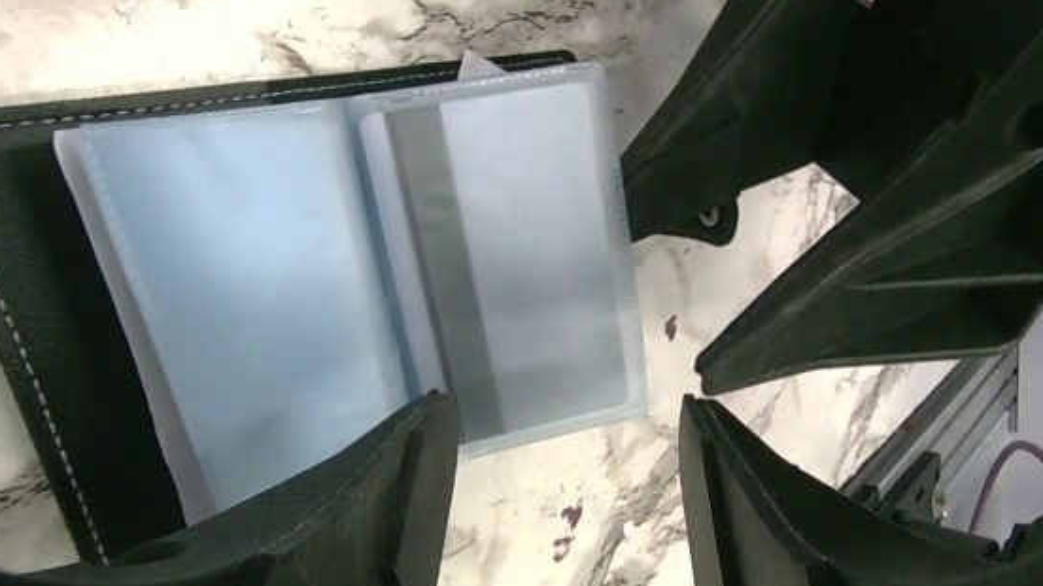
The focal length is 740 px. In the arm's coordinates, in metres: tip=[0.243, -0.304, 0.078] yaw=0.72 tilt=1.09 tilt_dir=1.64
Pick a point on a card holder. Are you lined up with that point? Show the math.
Card holder: pixel (31, 293)
Going straight down, the gripper lands at: (413, 385)
Error right in the image ~ -0.075 m
Error up in the image ~ 0.026 m
Image right, in the arm's axes = (cos(yaw), sin(yaw)) = (cos(0.72), sin(0.72)) = (0.752, 0.659)
Image up, in the arm's axes = (-sin(yaw), cos(yaw)) = (-0.659, 0.752)
Move = error right * image right + error up * image up = -0.075 * (0.752, 0.659) + 0.026 * (-0.659, 0.752) = (-0.074, -0.030) m
Target = tip + move = (0.243, -0.304) + (-0.074, -0.030) = (0.169, -0.334) m
Length of the move = sqrt((-0.074)**2 + (-0.030)**2) = 0.080 m
Lined up (within 0.02 m)? 0.080 >= 0.02, so no
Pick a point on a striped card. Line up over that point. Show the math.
Striped card: pixel (509, 265)
Going straight down, the gripper lands at: (413, 385)
Error right in the image ~ 0.018 m
Error up in the image ~ 0.030 m
Image right, in the arm's axes = (cos(yaw), sin(yaw)) = (cos(0.72), sin(0.72)) = (0.752, 0.659)
Image up, in the arm's axes = (-sin(yaw), cos(yaw)) = (-0.659, 0.752)
Move = error right * image right + error up * image up = 0.018 * (0.752, 0.659) + 0.030 * (-0.659, 0.752) = (-0.006, 0.034) m
Target = tip + move = (0.243, -0.304) + (-0.006, 0.034) = (0.237, -0.270) m
Length of the move = sqrt((-0.006)**2 + 0.034**2) = 0.035 m
Lined up already (within 0.02 m)? 0.035 >= 0.02, so no
